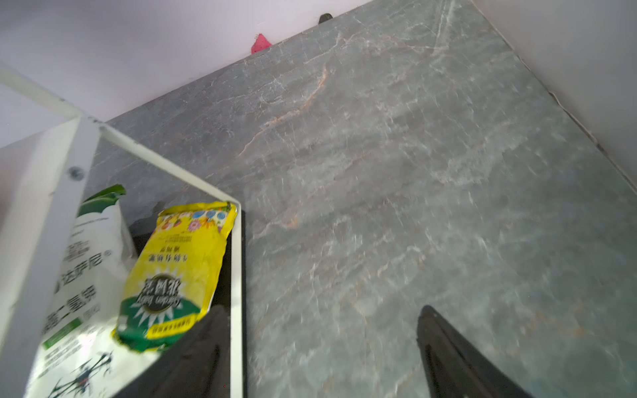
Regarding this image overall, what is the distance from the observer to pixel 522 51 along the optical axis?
10.48 inches

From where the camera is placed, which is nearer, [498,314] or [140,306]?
[498,314]

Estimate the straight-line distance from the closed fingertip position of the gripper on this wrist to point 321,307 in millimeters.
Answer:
138

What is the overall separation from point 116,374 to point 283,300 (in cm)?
18.5

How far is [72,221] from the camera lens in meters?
0.114

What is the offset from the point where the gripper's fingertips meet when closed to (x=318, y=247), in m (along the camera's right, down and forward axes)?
(-0.002, 0.004, 0.149)

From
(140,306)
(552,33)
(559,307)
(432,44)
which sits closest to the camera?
(559,307)

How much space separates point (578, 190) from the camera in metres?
0.203

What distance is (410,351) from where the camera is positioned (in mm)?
193

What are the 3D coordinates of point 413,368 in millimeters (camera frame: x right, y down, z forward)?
(79, 138, 189)

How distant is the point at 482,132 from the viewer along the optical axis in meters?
0.244

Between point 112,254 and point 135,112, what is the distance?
11.42 inches

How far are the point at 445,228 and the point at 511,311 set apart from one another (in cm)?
7.8

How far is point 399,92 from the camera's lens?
0.950 feet

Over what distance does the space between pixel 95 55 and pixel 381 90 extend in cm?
42.9

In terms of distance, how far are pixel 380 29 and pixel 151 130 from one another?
412mm

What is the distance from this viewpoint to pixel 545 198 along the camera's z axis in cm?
20.7

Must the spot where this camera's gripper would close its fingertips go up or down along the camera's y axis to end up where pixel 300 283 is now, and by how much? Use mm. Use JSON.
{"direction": "down", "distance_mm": 38}

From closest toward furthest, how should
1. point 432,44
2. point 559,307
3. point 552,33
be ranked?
1. point 559,307
2. point 552,33
3. point 432,44

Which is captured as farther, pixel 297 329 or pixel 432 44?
pixel 432 44

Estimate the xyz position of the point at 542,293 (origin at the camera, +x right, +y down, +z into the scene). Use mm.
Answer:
(184, 77, 184)

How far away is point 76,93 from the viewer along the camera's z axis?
37.1 centimetres

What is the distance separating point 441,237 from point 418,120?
13.2cm

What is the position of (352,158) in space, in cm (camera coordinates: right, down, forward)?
(3.9, -4.0, 27.3)

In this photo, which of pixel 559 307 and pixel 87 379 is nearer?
pixel 559 307

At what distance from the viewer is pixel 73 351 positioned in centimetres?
24.3

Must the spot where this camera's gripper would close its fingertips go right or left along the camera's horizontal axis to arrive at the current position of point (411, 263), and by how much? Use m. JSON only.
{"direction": "right", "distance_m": 0.088}
